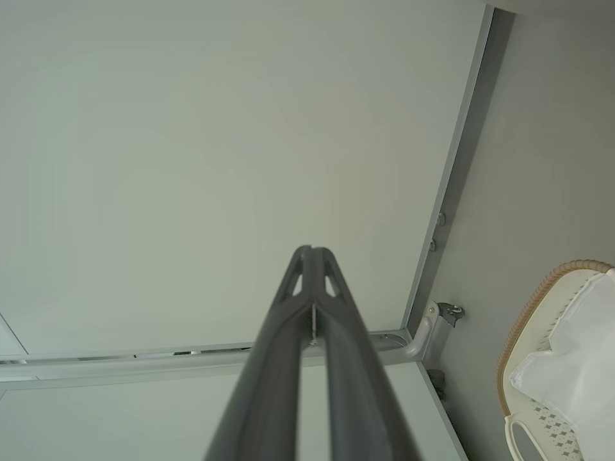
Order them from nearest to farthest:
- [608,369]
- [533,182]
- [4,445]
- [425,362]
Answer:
[608,369], [533,182], [4,445], [425,362]

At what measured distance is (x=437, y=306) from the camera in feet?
2.657

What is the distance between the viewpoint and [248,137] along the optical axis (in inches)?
25.73

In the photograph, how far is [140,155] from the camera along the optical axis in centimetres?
63.6

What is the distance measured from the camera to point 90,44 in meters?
0.528

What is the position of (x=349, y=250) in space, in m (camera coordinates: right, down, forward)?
(0.111, 0.054, 0.836)

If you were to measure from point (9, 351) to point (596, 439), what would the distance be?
1.306m

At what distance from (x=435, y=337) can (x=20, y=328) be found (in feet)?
3.883

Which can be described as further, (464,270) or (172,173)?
(464,270)

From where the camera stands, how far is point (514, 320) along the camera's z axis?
25.25 inches

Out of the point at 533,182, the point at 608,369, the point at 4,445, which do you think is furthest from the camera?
the point at 4,445

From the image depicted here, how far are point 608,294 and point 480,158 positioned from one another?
429 millimetres

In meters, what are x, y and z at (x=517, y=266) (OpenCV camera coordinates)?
(0.421, 0.072, 0.630)

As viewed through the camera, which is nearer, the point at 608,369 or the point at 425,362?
the point at 608,369

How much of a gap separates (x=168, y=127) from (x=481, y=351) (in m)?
0.856

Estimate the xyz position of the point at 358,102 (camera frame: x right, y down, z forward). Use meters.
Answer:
(0.104, -0.261, 0.641)

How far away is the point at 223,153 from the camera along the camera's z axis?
662mm

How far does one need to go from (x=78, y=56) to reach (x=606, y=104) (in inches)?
33.63

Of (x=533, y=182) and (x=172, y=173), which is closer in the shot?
(x=533, y=182)

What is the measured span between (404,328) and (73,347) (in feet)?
3.301

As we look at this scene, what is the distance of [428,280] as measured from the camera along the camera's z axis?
98.2cm

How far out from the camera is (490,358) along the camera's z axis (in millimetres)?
715

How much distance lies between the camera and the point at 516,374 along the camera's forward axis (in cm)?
47.2
